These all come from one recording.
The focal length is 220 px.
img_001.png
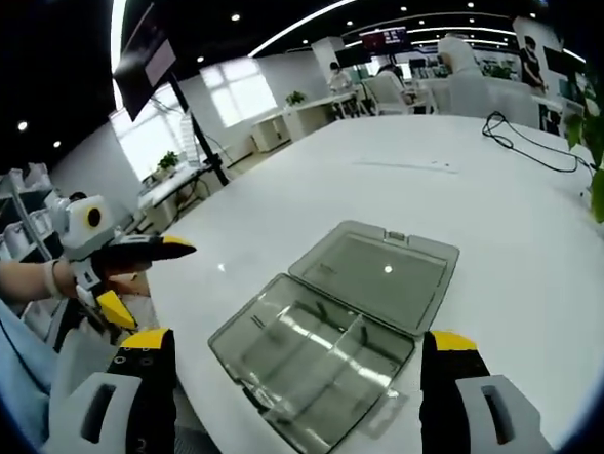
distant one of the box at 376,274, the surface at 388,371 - the box at 376,274
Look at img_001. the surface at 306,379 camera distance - 17 cm
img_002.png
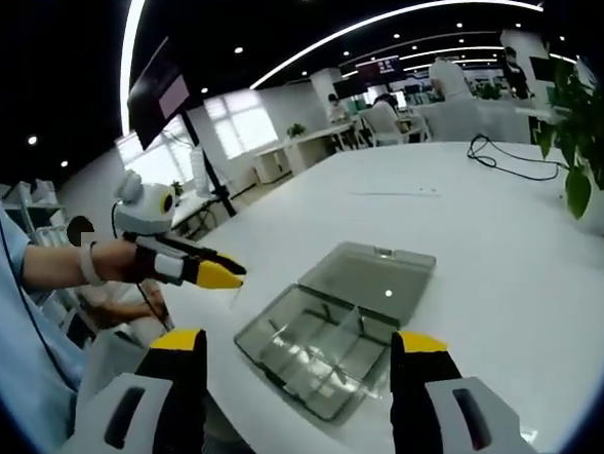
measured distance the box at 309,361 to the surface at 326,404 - 6 cm
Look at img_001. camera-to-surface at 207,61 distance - 357 cm
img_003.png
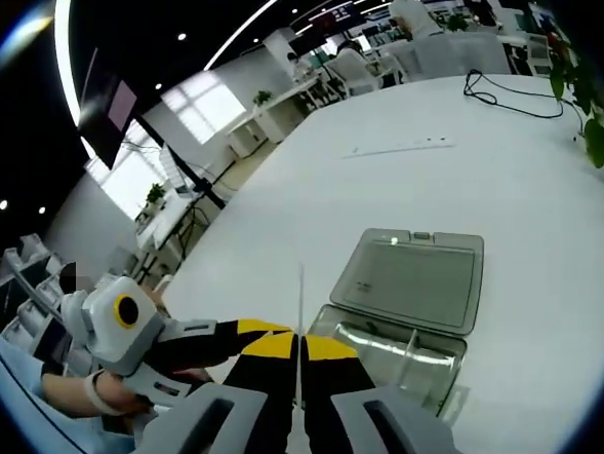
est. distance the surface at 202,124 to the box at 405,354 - 526 cm
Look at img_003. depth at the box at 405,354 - 18 cm
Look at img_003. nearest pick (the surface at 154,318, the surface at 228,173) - the surface at 154,318
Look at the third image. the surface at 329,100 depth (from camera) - 363 cm
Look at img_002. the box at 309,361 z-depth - 22 cm
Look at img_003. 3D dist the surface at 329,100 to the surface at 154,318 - 434 cm
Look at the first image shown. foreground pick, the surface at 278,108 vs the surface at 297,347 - the surface at 297,347
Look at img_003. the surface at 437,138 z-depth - 38 cm
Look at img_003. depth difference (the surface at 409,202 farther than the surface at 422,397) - 18 cm
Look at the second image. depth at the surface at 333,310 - 25 cm
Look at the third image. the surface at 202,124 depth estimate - 417 cm
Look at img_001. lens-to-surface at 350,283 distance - 22 cm
